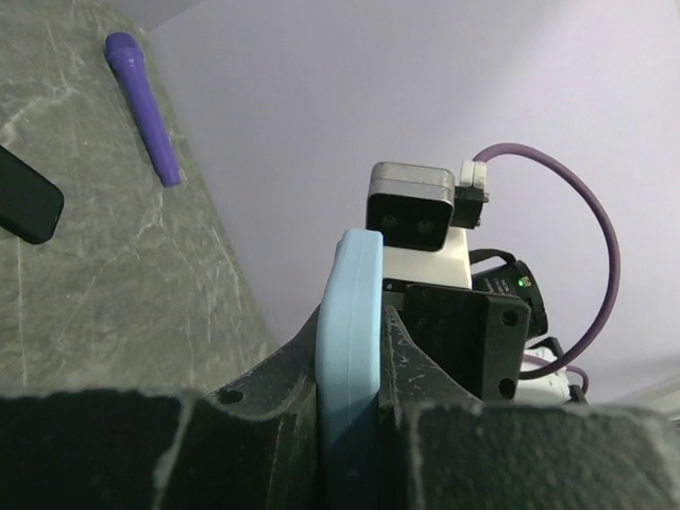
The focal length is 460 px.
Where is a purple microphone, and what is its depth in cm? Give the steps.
Location: (123, 52)
Opposite edges: (115, 33), (180, 182)
Apparent size = √((180 - 115)² + (182 - 33)²) = 163 px
Physical size ≈ 23.3 cm
Distance = focal length × physical size / apparent size = 460 × 23.3 / 163 = 65.8 cm
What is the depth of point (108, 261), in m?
0.52
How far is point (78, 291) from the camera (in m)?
0.47
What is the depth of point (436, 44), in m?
0.80
